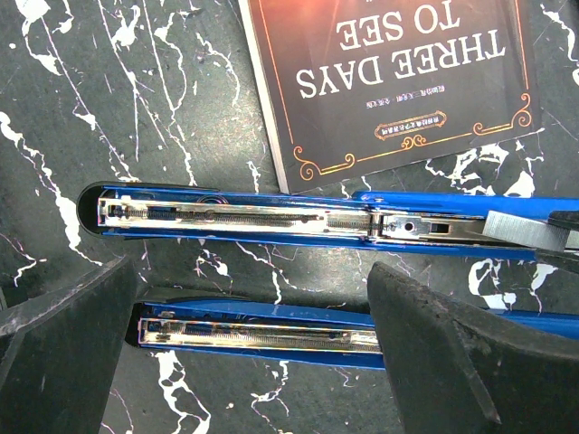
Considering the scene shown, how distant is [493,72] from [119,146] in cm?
19.7

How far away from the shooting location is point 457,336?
8.7cm

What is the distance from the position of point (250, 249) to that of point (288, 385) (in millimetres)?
84

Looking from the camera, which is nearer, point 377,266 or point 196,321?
point 377,266

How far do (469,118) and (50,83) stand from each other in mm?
216

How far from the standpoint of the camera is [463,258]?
0.761 feet

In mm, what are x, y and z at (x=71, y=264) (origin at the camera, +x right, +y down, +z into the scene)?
(-117, 26, 200)

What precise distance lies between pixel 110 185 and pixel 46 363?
0.124m

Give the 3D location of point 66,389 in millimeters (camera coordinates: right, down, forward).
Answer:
(-55, 43, 92)

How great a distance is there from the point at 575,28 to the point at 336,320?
0.203 meters

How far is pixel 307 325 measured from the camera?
0.201 m

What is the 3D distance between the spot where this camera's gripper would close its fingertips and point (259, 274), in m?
0.069

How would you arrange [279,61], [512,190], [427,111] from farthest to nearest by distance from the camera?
1. [512,190]
2. [427,111]
3. [279,61]

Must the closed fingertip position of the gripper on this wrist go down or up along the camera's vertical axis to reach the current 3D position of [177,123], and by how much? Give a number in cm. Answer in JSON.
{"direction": "up", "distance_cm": 6.8}

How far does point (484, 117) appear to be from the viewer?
21.3cm

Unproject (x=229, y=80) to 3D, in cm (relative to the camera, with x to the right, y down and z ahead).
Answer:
(-3.1, -7.1, 20.1)

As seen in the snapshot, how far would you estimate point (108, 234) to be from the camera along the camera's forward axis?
0.193 metres

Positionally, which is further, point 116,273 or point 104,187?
point 104,187

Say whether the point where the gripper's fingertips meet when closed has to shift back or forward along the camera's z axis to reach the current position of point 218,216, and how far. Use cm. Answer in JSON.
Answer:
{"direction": "forward", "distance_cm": 4.0}

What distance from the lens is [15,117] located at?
18.7 cm

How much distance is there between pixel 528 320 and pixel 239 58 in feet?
0.700

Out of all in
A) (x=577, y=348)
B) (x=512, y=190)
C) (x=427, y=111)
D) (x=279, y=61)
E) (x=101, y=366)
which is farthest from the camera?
(x=512, y=190)

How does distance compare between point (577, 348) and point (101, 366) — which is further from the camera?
point (101, 366)

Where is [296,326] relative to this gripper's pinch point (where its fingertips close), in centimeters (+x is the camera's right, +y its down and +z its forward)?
(1.9, 3.7, 5.1)

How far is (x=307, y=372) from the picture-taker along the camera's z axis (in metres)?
0.227

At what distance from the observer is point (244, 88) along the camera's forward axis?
0.663 ft

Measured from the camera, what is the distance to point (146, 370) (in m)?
0.213
